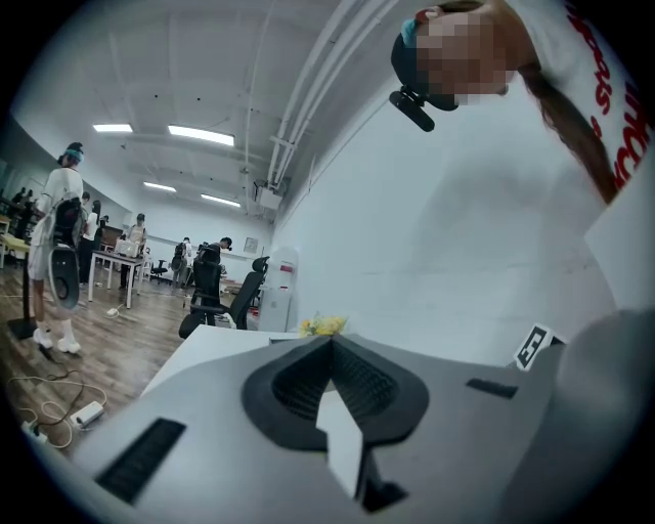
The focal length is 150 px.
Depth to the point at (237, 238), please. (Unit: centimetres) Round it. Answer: 457 centimetres
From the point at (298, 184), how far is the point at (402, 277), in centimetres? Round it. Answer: 269 centimetres
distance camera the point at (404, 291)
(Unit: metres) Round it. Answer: 0.45 metres
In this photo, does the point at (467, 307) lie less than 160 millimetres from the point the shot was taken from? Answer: No
